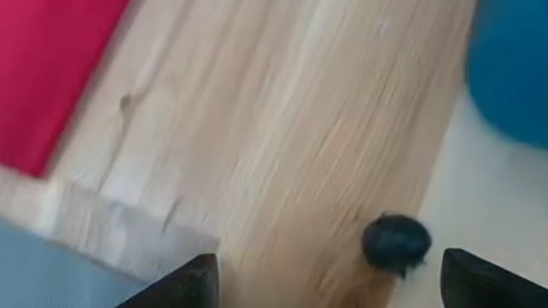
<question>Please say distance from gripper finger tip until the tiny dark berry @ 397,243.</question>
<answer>2 cm</answer>
